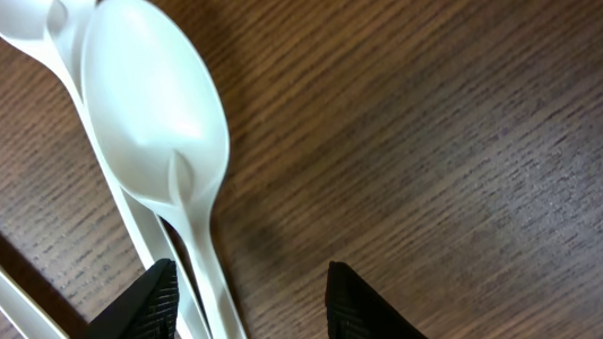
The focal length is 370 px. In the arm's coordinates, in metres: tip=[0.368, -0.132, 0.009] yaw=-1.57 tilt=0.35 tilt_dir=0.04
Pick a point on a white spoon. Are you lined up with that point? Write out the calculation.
White spoon: at (153, 103)
Spot straight below the gripper: (251, 248)
Offset right in the image ≈ -0.027 m
Offset up in the image ≈ 0.045 m
Image right, in the arm's axes = (cos(yaw), sin(yaw)) = (cos(-1.57), sin(-1.57)) = (0.001, -1.000)
Image up, in the arm's axes = (-sin(yaw), cos(yaw)) = (1.000, 0.001)
Move = offset right * image right + offset up * image up = -0.027 * (0.001, -1.000) + 0.045 * (1.000, 0.001) = (0.045, 0.027) m
Target = tip + move = (0.368, -0.132) + (0.045, 0.027) = (0.413, -0.105) m
Length of the move = sqrt(0.045^2 + 0.027^2) = 0.052 m
Lined up (within 0.02 m)? 0.052 >= 0.02, so no
